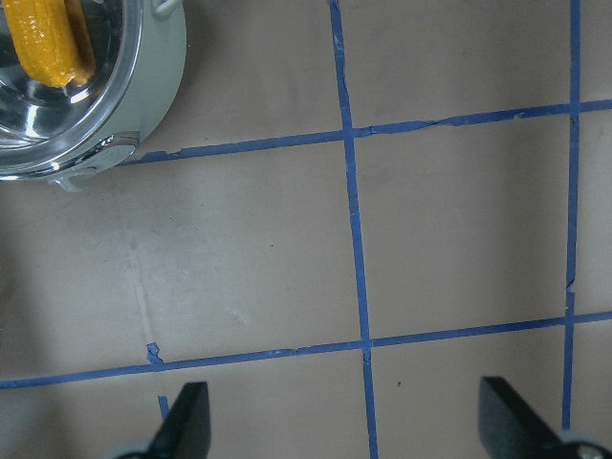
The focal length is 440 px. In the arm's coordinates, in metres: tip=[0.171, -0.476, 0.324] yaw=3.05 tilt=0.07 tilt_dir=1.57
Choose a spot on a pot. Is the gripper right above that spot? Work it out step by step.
Pot: at (69, 133)
Where the gripper would land: (318, 234)
Offset right in the image ≈ -0.182 m
Offset up in the image ≈ 0.104 m
Image right, in the arm's axes = (cos(yaw), sin(yaw)) = (cos(3.05), sin(3.05)) = (-0.996, 0.091)
Image up, in the arm's axes = (-sin(yaw), cos(yaw)) = (-0.091, -0.996)
Move = offset right * image right + offset up * image up = -0.182 * (-0.996, 0.091) + 0.104 * (-0.091, -0.996) = (0.172, -0.120) m
New position = tip + move = (0.171, -0.476) + (0.172, -0.120) = (0.343, -0.596) m
Length of the move = sqrt(0.172^2 + (-0.120)^2) = 0.210 m
Lined up (within 0.02 m)? 0.210 >= 0.02, so no
